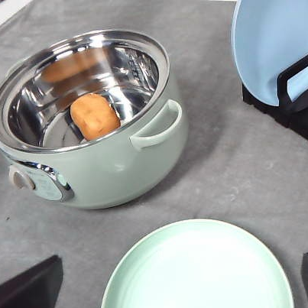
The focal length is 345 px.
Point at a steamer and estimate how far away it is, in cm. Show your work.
Pixel: (127, 173)
Edges: (0, 150), (179, 95)
Size in the image = √((179 - 0)² + (150 - 95)²) = 187 px
True size ≈ 22.5 cm
Distance = focal length × true size / size in the image = 345 × 22.5 / 187 = 41.5 cm
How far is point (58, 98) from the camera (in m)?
0.512
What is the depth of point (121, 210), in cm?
47.8
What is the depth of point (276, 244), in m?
0.406
